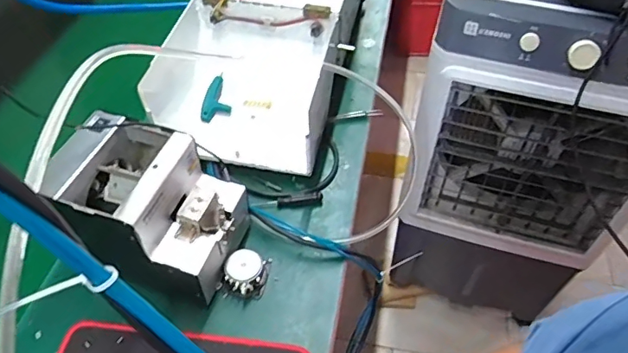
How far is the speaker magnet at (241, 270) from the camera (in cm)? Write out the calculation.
Endpoints: (252, 250), (238, 296)
Actual size ≈ 5.7 cm
Apparent size = √((252 − 238)² + (296 − 250)²) = 48 px
Focal length ≈ 480 px
Depth = focal length × actual size ÷ apparent size = 480 × 5.7 ÷ 48 = 57.0 cm
